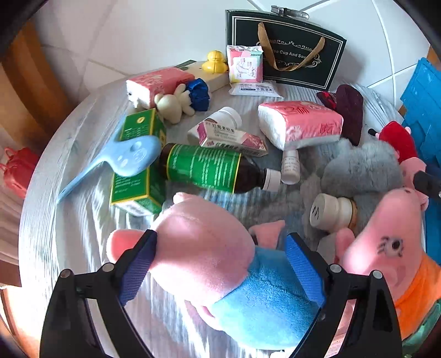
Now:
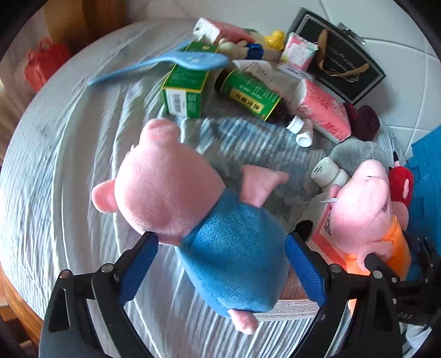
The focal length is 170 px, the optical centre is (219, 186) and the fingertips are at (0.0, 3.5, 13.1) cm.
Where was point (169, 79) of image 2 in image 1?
[113, 191]
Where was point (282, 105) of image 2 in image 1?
[245, 166]
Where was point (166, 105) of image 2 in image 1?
[128, 212]
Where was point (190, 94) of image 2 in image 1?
[139, 200]
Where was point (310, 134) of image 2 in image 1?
[295, 164]
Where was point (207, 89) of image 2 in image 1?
[158, 181]
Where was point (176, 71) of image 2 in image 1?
[116, 178]
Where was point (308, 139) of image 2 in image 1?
[295, 174]
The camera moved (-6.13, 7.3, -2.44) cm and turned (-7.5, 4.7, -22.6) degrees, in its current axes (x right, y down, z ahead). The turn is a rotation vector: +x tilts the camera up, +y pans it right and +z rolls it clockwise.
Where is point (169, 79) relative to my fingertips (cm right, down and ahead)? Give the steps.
In image 1: (113, 191)
Lens distortion: noticeable, but triangulation still works here
Without the rotation = (113, 191) rotated by (7.5, -4.7, 22.6) degrees = (102, 121)
Shift in x = 102 − 169 = -67 px
Pixels from centre = 102 − 219 = -117 px
Depth = (focal length × move right − pixels from centre × move ahead) / shift = (170 × (-6.13) − (-117) × (-2.44)) / (-67) = (-1042.1 − 285.48) / (-67) = -1327.58 / (-67) = 19.8 cm
Right of the camera ≈ -7.2 cm
Down from the camera ≈ -15.1 cm
From the fingertips = (right, down, depth) − fingertips = (-7.2, -15.1, 19.8) − (0.0, 3.5, 13.1) = (-7.2, -18.6, 6.7) cm
Between the fingers? no
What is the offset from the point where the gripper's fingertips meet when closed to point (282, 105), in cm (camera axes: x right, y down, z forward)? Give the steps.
In image 1: (245, 166)
Lens distortion: too large to triangulate
Depth ≈ 22.3 cm
Right of the camera ≈ 9.4 cm
Down from the camera ≈ -12.2 cm
From the fingertips = (right, down, depth) − fingertips = (9.4, -12.2, 22.3) − (0.0, 3.5, 13.1) = (9.4, -15.7, 9.2) cm
Between the fingers? no
